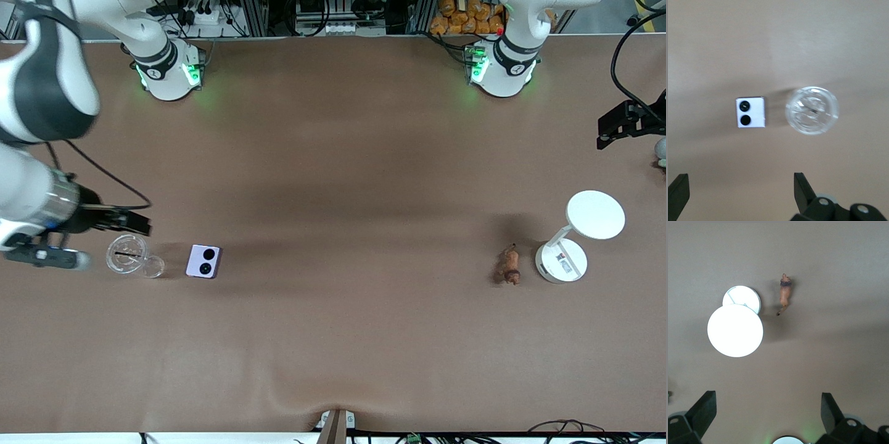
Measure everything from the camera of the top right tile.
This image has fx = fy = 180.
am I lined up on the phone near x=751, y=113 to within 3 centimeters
yes
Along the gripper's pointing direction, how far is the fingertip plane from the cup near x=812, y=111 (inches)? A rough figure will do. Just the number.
7
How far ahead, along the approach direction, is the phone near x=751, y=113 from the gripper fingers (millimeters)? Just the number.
335
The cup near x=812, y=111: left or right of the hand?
right
